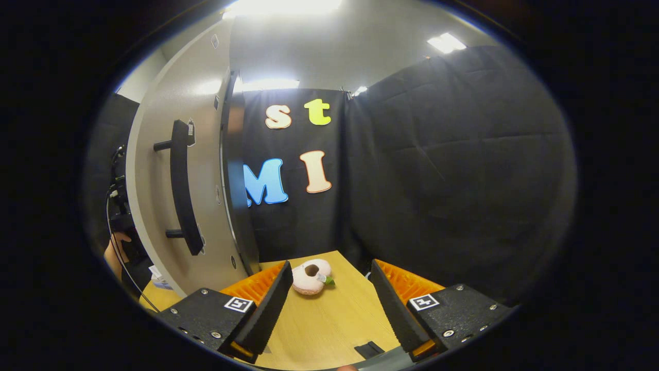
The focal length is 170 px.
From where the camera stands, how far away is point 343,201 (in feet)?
3.537

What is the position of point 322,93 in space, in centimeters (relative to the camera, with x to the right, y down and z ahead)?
(-5.9, -87.6, 111.1)

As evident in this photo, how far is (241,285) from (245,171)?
945 millimetres

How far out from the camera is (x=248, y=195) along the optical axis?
0.898m

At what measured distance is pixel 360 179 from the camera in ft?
3.360

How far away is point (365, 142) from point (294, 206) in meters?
0.636

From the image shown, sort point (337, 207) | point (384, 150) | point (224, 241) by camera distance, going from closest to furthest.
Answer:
point (224, 241) → point (384, 150) → point (337, 207)

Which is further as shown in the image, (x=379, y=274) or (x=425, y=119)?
(x=425, y=119)

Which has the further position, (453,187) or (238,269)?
(453,187)

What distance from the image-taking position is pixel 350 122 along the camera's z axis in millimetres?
1088

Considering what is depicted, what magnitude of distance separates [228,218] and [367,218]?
78.4 centimetres

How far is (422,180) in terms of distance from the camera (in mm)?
694

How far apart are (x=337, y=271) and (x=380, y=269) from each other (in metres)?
0.670

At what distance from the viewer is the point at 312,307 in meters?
0.457

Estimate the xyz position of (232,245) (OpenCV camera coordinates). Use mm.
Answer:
(-266, 172, 370)

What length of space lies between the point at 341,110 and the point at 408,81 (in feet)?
1.932

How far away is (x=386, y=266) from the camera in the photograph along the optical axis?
12.8 cm

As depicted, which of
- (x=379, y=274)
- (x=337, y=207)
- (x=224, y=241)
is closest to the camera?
(x=379, y=274)

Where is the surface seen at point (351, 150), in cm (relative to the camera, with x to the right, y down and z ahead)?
(14.8, -29.7, 107.5)

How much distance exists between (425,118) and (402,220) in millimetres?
611

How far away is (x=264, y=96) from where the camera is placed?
97.5cm

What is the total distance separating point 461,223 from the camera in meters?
0.520
